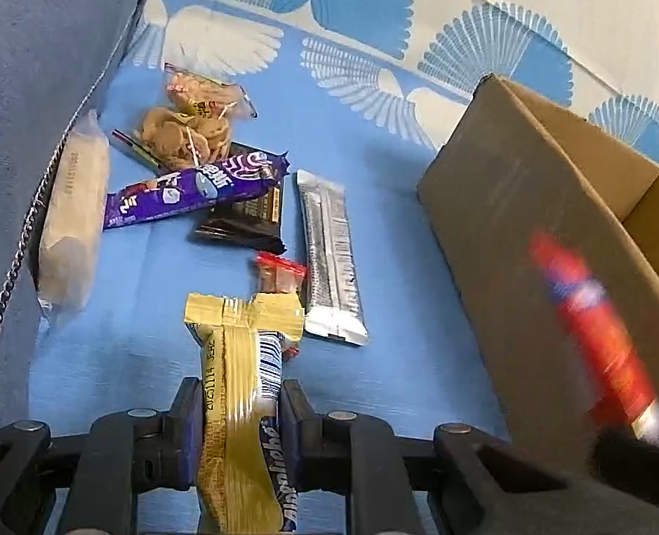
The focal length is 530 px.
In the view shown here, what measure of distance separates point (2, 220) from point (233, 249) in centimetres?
16.1

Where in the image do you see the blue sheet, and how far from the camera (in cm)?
[118,359], 22.7 cm

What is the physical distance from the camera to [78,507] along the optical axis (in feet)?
0.205

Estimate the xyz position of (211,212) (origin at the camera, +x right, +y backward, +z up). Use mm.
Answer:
(-71, -310, 33)

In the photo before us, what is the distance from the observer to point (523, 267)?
328 millimetres

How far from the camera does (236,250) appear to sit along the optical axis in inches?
12.38

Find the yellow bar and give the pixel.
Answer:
[241, 394]

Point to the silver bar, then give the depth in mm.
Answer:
(329, 254), 339 mm

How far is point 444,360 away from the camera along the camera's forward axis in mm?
328

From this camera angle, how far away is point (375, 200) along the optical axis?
0.434m

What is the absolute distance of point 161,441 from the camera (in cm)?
9.8

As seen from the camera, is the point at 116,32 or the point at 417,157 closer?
the point at 116,32

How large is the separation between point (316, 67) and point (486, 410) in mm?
442

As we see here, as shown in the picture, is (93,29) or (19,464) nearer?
(19,464)

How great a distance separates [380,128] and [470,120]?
150mm

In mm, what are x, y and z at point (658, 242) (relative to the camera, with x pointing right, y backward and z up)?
(374, -503, 27)

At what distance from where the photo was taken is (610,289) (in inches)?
10.15

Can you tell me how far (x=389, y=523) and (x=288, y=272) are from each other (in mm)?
245

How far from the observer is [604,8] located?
0.653 m

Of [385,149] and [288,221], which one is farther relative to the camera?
[385,149]
